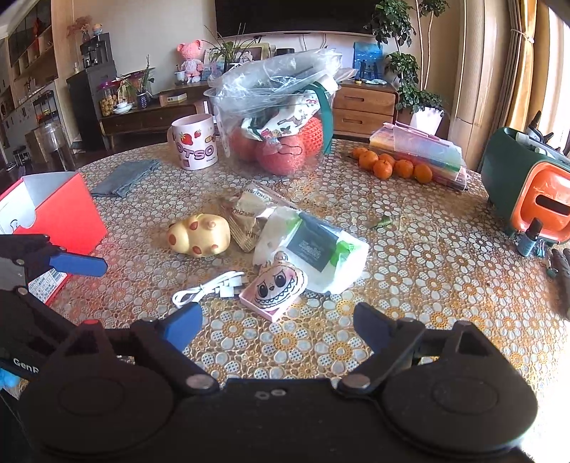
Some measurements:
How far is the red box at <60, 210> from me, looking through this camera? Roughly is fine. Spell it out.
Twenty-five centimetres

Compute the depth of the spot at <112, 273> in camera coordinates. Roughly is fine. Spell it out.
Twenty-eight centimetres

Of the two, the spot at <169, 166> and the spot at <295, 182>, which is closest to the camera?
The spot at <295, 182>

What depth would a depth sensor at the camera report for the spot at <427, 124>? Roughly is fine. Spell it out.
One hundred thirty-one centimetres

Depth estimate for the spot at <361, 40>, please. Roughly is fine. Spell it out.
One hundred thirty-five centimetres

